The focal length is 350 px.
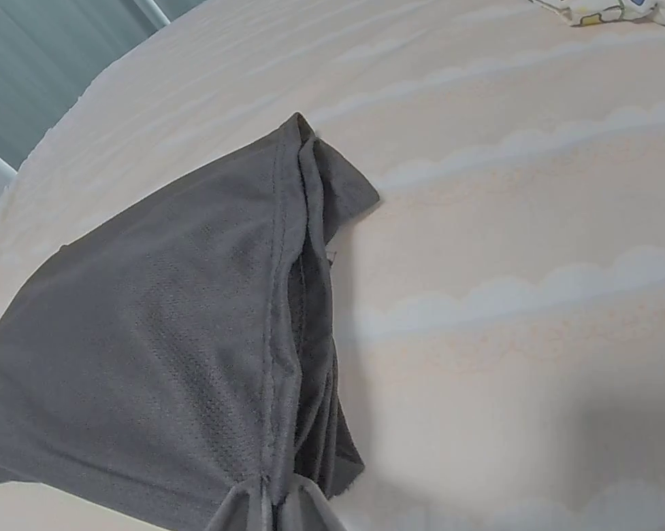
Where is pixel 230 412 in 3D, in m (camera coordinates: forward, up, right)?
(0.111, -0.050, -0.034)

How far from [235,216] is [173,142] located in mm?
203

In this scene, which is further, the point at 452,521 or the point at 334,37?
the point at 334,37

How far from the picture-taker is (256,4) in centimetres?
55.9

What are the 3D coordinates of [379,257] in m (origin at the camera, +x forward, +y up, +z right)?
(0.153, 0.004, 0.020)

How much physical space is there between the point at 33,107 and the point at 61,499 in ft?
7.491

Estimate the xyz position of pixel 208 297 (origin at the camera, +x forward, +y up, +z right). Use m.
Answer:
(0.143, -0.013, -0.052)

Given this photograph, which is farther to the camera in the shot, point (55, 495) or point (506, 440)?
point (55, 495)

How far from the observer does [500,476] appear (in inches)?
3.56

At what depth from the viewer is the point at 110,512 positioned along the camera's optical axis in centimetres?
11.4

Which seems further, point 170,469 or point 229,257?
point 229,257

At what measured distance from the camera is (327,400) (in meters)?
0.111

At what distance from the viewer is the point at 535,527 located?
3.08 inches

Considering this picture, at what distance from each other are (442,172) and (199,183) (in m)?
0.133

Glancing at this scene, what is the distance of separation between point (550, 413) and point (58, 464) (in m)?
0.208

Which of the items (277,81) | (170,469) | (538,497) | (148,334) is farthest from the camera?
(277,81)

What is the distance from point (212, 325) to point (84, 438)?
0.086 meters

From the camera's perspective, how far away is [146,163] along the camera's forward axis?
1.029 ft

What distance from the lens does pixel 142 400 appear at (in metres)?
0.124

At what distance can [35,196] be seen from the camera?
0.485m

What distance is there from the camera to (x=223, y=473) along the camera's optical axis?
101 millimetres

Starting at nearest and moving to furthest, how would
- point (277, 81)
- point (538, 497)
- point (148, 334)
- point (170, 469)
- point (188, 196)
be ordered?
point (538, 497), point (170, 469), point (148, 334), point (188, 196), point (277, 81)

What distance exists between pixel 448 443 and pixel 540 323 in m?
0.051
